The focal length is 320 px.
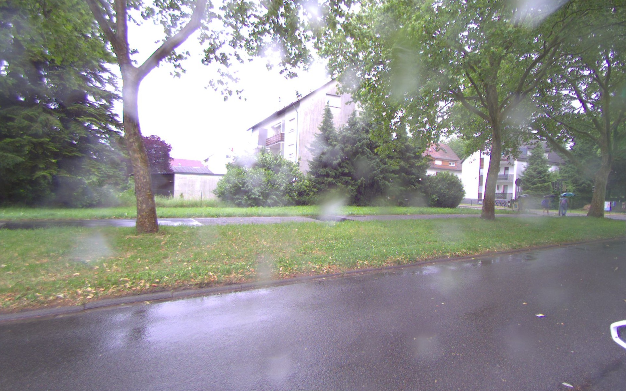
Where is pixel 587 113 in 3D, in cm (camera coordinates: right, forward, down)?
(2035, 2405, -605)

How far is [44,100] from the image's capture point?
1721 cm

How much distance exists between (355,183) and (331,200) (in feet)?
9.41

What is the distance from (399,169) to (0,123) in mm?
30430

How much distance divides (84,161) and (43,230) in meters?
12.5

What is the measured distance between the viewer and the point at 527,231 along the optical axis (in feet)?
39.0

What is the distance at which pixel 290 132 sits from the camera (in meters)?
35.5

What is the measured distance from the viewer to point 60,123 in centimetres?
1807

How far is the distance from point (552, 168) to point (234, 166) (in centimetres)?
4755

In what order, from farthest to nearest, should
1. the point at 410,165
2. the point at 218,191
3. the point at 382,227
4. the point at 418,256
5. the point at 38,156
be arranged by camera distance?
the point at 410,165 > the point at 218,191 > the point at 38,156 > the point at 382,227 > the point at 418,256

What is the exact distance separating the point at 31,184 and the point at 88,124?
463cm

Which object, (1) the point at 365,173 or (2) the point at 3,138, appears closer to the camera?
(2) the point at 3,138

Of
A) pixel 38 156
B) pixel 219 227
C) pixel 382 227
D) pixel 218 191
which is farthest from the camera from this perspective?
pixel 218 191

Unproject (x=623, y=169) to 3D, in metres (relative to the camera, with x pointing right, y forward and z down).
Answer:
(48.43, 50.41, -4.23)

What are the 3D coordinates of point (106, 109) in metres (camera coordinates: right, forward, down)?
(-12.38, 19.03, -5.05)

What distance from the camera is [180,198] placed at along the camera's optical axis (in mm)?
22470

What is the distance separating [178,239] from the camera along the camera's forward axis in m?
7.23

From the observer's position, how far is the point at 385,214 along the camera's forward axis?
17206mm

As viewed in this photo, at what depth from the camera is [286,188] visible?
26237 millimetres

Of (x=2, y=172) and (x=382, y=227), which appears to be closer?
(x=382, y=227)

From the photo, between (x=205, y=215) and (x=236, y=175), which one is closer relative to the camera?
(x=205, y=215)

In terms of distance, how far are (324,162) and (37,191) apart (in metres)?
20.8

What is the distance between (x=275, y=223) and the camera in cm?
1089
